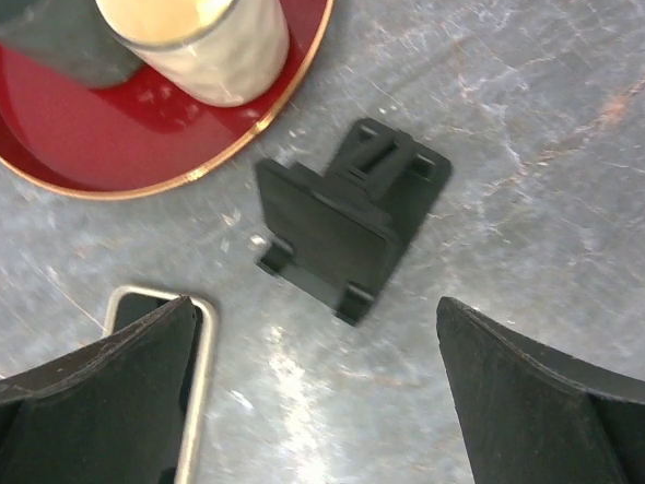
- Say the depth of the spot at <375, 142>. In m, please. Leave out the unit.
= 0.23
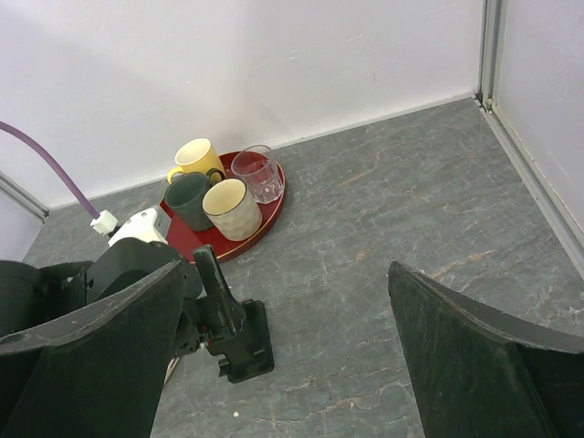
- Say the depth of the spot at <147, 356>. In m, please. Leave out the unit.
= 0.11
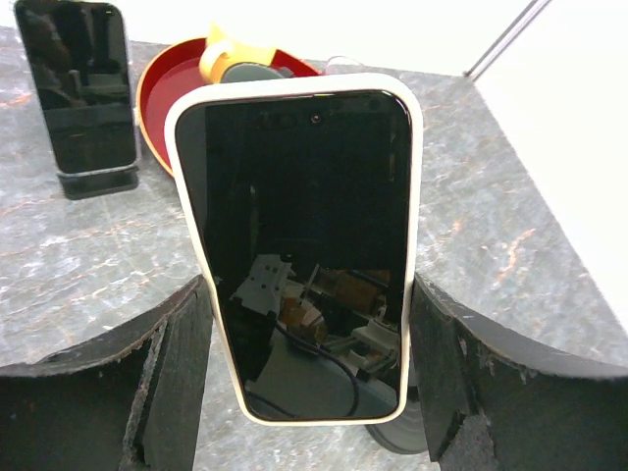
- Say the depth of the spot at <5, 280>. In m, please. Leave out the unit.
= 0.32
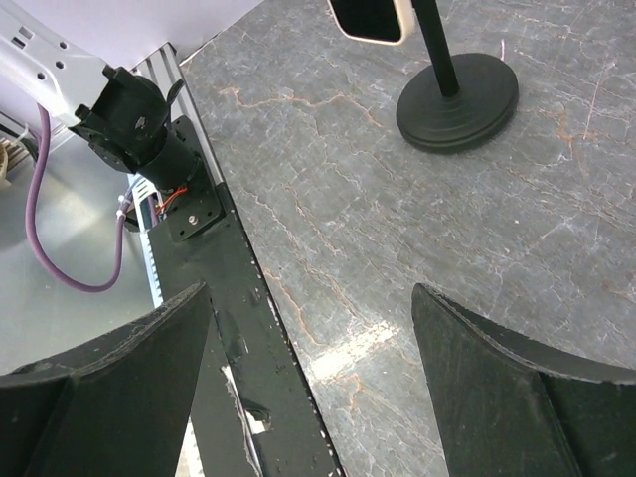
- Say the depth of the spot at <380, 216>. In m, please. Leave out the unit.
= 0.37
